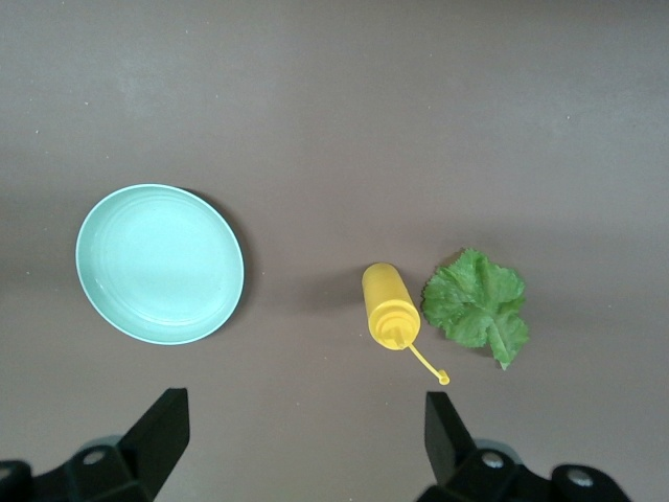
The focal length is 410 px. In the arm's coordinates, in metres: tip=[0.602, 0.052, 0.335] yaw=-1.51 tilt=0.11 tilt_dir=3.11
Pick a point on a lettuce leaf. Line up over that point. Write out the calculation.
Lettuce leaf: pixel (473, 297)
Where the gripper would land: (327, 239)
Gap right in the picture ≈ 0.178 m
Gap up in the picture ≈ -0.073 m
Picture right, in the arm's axes = (cos(yaw), sin(yaw)) = (cos(-1.51), sin(-1.51)) = (0.061, -0.998)
Picture up, in the arm's axes = (-sin(yaw), cos(yaw)) = (0.998, 0.061)
Move = gap right * picture right + gap up * picture up = 0.178 * (0.061, -0.998) + (-0.073) * (0.998, 0.061) = (-0.062, -0.182) m
New position = tip + move = (0.602, 0.052) + (-0.062, -0.182) = (0.540, -0.130) m
Distance to move = sqrt((-0.062)^2 + (-0.182)^2) = 0.192 m
Lined up before moving (within 0.02 m)? 0.192 >= 0.02, so no
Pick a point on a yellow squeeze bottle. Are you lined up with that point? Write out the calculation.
Yellow squeeze bottle: pixel (393, 318)
Where the gripper would land: (327, 239)
Gap right in the picture ≈ 0.061 m
Gap up in the picture ≈ -0.043 m
Picture right, in the arm's axes = (cos(yaw), sin(yaw)) = (cos(-1.51), sin(-1.51)) = (0.061, -0.998)
Picture up, in the arm's axes = (-sin(yaw), cos(yaw)) = (0.998, 0.061)
Move = gap right * picture right + gap up * picture up = 0.061 * (0.061, -0.998) + (-0.043) * (0.998, 0.061) = (-0.039, -0.064) m
New position = tip + move = (0.602, 0.052) + (-0.039, -0.064) = (0.563, -0.012) m
Distance to move = sqrt((-0.039)^2 + (-0.064)^2) = 0.075 m
Lined up (within 0.02 m)? 0.075 >= 0.02, so no
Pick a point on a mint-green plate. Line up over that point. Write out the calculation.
Mint-green plate: pixel (161, 264)
Where the gripper would land: (327, 239)
Gap right in the picture ≈ -0.204 m
Gap up in the picture ≈ -0.028 m
Picture right, in the arm's axes = (cos(yaw), sin(yaw)) = (cos(-1.51), sin(-1.51)) = (0.061, -0.998)
Picture up, in the arm's axes = (-sin(yaw), cos(yaw)) = (0.998, 0.061)
Move = gap right * picture right + gap up * picture up = -0.204 * (0.061, -0.998) + (-0.028) * (0.998, 0.061) = (-0.040, 0.202) m
New position = tip + move = (0.602, 0.052) + (-0.040, 0.202) = (0.562, 0.254) m
Distance to move = sqrt((-0.040)^2 + 0.202^2) = 0.206 m
Lined up before moving (within 0.02 m)? 0.206 >= 0.02, so no
